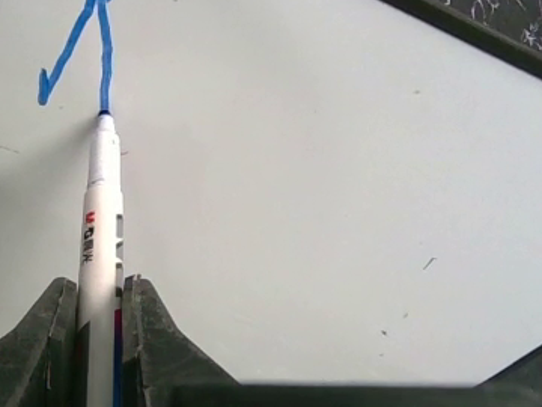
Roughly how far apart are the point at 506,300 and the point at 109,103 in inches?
7.89

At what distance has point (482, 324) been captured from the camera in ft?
1.036

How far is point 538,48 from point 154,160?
18.17 inches

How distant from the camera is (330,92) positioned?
0.198 meters

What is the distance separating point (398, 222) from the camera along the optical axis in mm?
249

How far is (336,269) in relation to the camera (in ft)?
0.859

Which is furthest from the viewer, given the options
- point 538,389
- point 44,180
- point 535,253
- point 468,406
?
point 538,389

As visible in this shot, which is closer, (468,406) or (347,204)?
(468,406)

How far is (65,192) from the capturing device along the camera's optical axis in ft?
0.666

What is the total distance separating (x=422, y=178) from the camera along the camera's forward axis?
234 mm

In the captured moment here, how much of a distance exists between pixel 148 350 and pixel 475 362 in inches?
10.92

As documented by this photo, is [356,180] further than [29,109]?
Yes

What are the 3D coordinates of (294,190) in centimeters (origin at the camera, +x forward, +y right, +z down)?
(22.5, 0.7, -0.4)

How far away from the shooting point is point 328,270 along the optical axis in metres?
0.262

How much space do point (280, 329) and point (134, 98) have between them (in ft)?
0.454

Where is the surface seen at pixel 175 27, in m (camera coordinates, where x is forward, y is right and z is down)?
(0.170, -0.025, -0.046)

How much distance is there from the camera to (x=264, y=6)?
0.172 m

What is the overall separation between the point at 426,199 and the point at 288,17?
0.095m

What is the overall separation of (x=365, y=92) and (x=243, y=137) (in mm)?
38

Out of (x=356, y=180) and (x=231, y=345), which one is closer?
(x=356, y=180)

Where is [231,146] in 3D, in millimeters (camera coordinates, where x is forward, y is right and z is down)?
(204, -13, -17)

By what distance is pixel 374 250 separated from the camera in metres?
0.258

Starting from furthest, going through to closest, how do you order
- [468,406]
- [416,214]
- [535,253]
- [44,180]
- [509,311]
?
[509,311]
[535,253]
[416,214]
[44,180]
[468,406]
